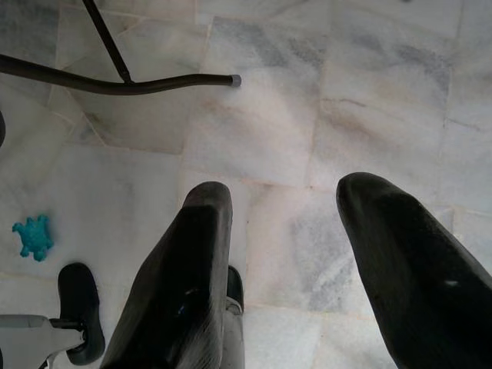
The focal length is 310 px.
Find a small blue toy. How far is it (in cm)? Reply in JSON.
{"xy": [34, 234], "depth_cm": 62.6}
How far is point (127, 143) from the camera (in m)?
0.671
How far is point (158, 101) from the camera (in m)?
0.683
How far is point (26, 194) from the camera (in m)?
0.655
